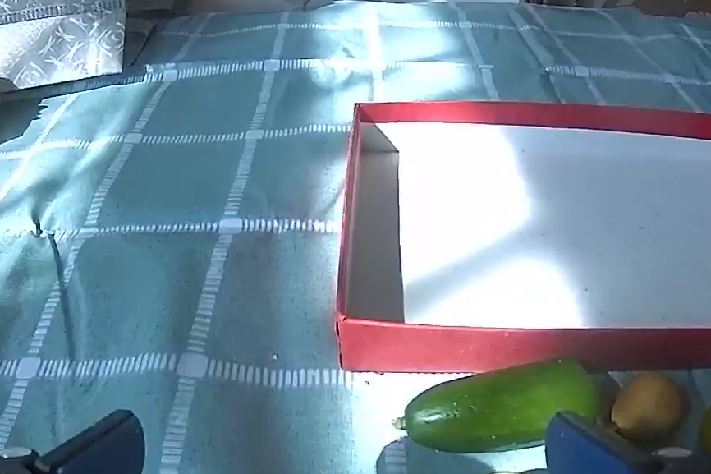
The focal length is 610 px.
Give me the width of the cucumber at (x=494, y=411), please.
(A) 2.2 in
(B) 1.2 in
(B) 1.2 in
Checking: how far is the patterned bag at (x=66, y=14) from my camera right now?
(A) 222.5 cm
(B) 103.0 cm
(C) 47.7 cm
(C) 47.7 cm
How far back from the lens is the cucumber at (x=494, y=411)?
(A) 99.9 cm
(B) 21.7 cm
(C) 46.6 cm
(B) 21.7 cm
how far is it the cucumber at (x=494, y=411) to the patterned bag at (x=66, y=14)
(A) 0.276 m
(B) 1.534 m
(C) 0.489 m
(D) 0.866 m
(C) 0.489 m
